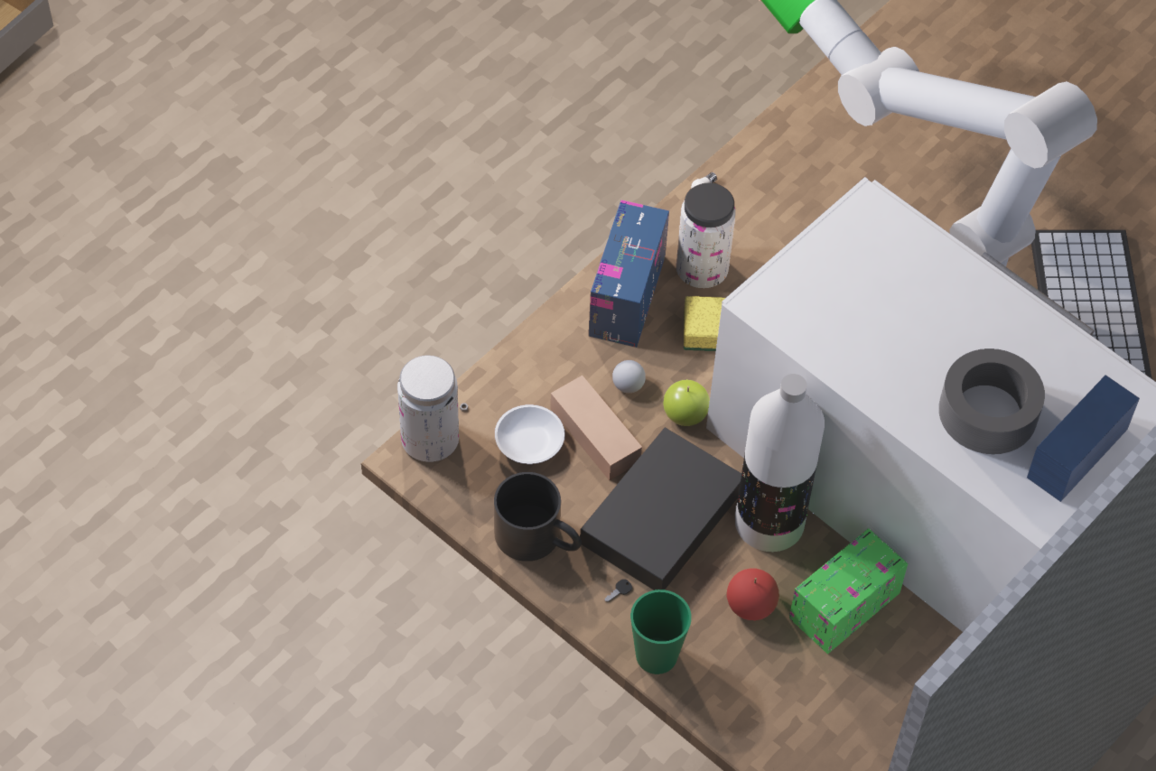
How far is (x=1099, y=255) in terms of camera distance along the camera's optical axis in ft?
10.89

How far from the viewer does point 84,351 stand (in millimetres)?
4192

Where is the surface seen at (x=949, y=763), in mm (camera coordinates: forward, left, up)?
(2744, -414, -421)

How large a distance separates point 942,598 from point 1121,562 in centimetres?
25.0

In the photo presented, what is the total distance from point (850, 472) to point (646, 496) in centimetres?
26.4

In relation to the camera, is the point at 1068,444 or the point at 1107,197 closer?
the point at 1068,444

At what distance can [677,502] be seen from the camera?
306.4cm

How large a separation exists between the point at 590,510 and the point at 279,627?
973 mm

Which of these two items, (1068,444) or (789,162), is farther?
(789,162)

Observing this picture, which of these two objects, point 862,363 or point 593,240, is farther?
point 593,240

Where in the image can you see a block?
[1082, 438]

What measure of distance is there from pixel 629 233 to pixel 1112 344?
25.71 inches

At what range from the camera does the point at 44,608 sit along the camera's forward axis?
391.6 cm

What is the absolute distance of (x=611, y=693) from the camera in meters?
3.86

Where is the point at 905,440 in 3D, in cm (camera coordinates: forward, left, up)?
(284.3, -37.8, -6.3)

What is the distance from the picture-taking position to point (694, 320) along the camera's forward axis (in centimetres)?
322.2

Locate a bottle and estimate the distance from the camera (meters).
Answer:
(779, 467), 2.906 meters

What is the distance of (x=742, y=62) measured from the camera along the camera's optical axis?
4.59 m

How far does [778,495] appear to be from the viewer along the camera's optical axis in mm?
2958
